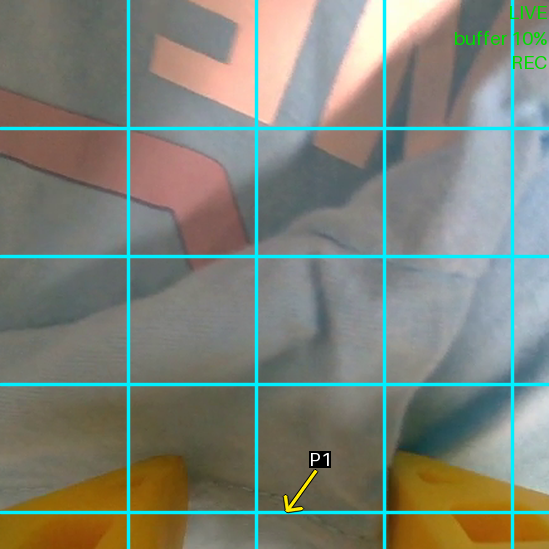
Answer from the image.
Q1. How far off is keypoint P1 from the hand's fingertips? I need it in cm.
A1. 0.7 centimetres.

